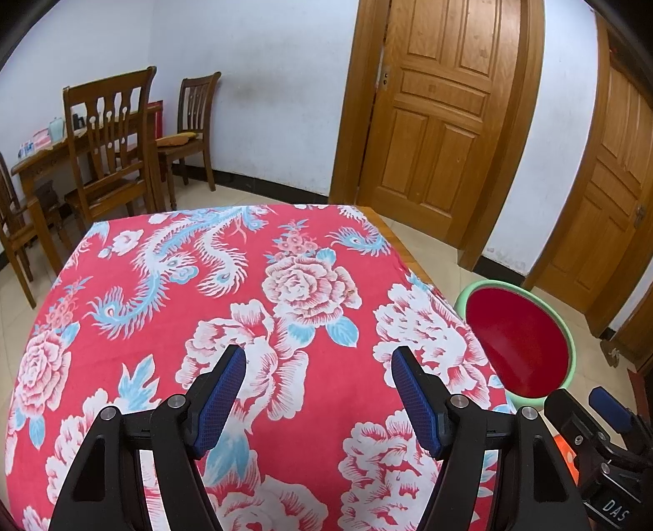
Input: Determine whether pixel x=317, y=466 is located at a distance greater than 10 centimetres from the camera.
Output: Yes
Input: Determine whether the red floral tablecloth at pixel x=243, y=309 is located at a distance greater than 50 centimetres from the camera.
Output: No
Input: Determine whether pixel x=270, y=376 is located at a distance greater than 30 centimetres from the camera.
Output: No
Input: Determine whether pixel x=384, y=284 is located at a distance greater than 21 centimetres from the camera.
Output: Yes
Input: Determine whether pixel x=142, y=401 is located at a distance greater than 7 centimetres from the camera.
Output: Yes
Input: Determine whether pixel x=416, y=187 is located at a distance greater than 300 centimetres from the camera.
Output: No
